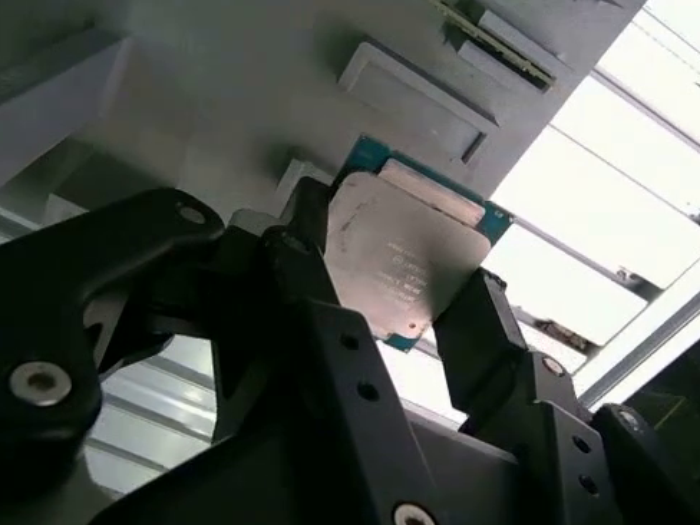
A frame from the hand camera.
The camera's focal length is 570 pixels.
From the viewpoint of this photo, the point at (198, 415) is 30.8 centimetres away.
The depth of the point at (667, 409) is 138.2 centimetres.
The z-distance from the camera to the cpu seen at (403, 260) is 15.0 centimetres.
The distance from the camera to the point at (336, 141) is 21.5 centimetres.
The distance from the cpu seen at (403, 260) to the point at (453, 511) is 8.1 centimetres.
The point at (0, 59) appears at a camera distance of 20.3 centimetres.
